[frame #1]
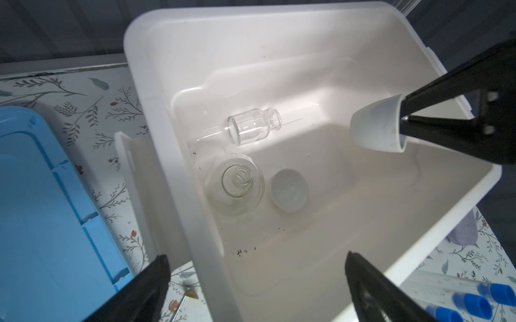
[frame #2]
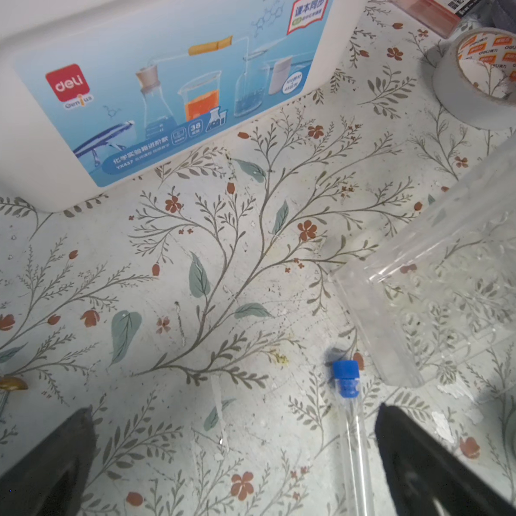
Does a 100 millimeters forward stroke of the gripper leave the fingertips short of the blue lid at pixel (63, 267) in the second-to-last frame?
no
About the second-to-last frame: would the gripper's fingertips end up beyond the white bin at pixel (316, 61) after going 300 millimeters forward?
yes
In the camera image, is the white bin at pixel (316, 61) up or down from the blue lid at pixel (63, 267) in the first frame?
up
